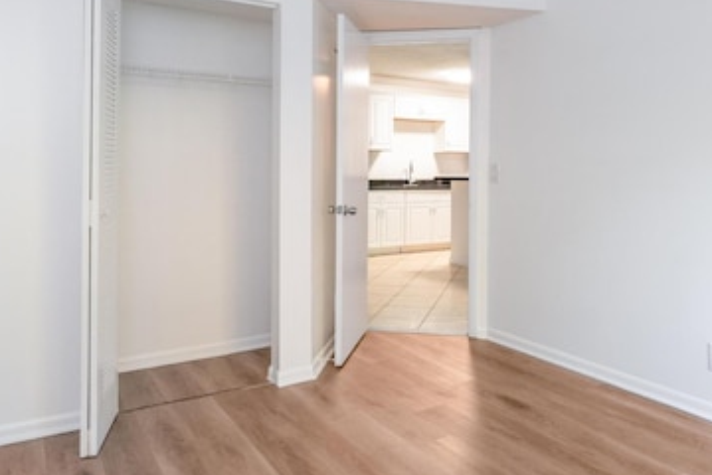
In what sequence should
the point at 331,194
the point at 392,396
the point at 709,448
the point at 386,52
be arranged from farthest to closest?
1. the point at 386,52
2. the point at 331,194
3. the point at 392,396
4. the point at 709,448

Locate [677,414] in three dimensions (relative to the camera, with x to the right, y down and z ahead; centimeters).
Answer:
(153, 83, 259)

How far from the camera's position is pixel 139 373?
11.1 feet

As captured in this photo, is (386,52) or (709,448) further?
(386,52)

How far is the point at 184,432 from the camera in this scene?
2.63 metres

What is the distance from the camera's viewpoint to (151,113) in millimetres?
3259

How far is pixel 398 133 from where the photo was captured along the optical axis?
25.7 feet

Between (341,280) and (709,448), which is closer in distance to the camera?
(709,448)

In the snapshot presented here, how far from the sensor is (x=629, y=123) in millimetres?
2764

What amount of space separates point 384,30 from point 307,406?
2454mm

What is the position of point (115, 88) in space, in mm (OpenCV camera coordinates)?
(-1043, -669, 2541)

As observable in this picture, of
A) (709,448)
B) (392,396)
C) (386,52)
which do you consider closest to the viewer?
(709,448)

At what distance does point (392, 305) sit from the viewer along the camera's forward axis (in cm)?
474

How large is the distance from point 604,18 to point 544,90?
0.55m

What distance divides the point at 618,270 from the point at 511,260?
0.82 m

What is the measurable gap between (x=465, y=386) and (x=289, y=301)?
1042 mm

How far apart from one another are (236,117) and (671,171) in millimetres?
2494

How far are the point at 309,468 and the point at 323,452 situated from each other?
0.12 metres

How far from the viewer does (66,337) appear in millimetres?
2676

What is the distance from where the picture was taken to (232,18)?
132 inches

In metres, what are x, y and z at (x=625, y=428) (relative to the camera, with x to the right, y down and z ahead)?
(1.22, 0.85, 2.48)

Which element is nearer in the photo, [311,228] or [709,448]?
[709,448]

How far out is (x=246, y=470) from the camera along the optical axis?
7.56ft
